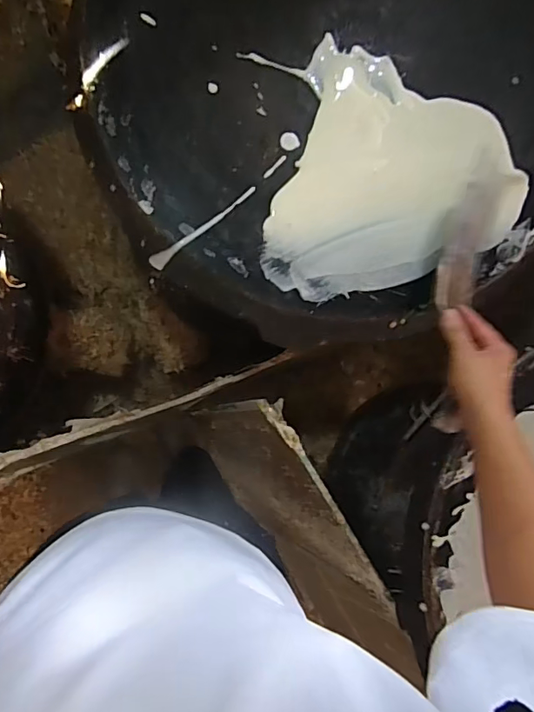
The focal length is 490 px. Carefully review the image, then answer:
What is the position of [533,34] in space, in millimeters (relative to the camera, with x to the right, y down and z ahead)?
(298, -371, 657)

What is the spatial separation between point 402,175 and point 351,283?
12.9 cm

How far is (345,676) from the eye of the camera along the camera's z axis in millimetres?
230

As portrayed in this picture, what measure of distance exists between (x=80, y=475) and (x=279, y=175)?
3.059 feet

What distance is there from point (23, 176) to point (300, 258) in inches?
32.54

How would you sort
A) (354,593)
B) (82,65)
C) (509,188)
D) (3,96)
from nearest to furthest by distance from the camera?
(82,65), (509,188), (354,593), (3,96)

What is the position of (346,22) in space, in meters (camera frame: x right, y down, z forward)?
(0.079, -0.371, 0.601)

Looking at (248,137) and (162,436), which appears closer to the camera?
(248,137)

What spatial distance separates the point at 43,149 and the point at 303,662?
1153 millimetres

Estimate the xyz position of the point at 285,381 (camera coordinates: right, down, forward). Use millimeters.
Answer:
(29, 68, 1240)

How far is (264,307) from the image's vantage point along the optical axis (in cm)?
57.3

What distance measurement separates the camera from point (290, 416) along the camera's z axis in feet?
4.032

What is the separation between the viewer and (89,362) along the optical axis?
0.949m

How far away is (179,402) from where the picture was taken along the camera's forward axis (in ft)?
2.710

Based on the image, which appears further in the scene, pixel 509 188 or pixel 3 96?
pixel 3 96

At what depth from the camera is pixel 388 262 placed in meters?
0.588

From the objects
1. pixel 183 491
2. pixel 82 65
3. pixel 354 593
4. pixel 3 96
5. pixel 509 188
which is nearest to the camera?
pixel 82 65

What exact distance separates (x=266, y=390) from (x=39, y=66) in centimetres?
86.4

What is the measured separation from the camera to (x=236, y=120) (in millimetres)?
565

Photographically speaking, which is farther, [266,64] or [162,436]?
[162,436]

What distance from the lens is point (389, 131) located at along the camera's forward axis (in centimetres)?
58.7

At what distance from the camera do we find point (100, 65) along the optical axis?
1.783 feet

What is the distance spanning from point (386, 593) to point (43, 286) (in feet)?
2.653
